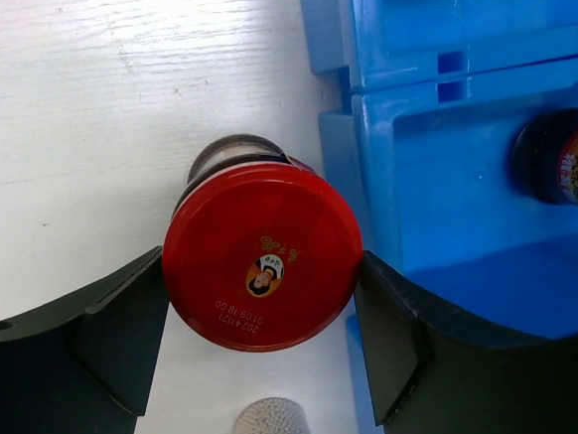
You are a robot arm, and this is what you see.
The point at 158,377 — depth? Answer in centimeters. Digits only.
28.3
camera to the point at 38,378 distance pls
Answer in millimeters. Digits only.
66
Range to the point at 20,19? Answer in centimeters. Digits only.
20.5
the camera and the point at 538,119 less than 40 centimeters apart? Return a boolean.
True
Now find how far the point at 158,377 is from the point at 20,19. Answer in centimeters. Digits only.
24.4
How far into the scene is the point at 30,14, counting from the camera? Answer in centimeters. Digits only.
20.6
